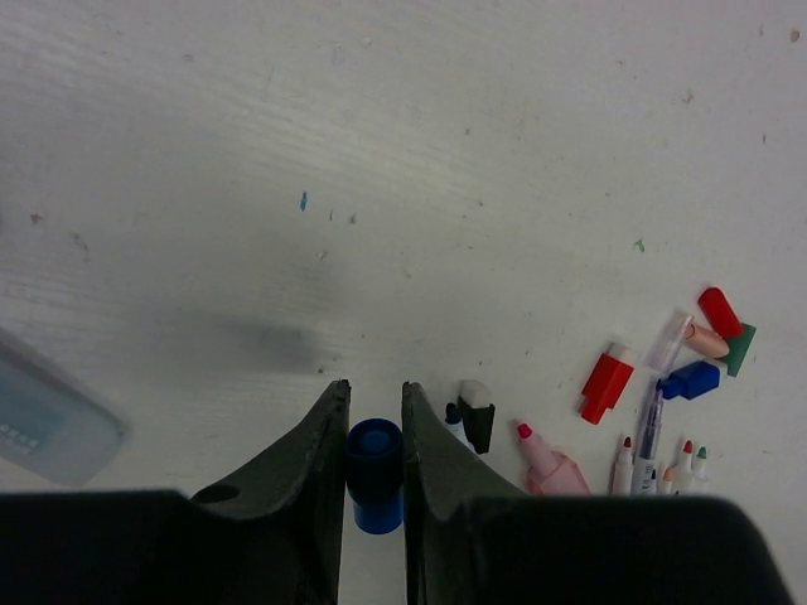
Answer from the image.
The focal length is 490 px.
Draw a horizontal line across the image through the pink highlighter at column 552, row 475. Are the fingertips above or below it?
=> above
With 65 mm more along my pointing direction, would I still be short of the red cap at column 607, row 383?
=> no
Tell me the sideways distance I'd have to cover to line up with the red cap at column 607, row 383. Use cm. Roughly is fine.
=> right: 10 cm
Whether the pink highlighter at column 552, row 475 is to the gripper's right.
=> yes
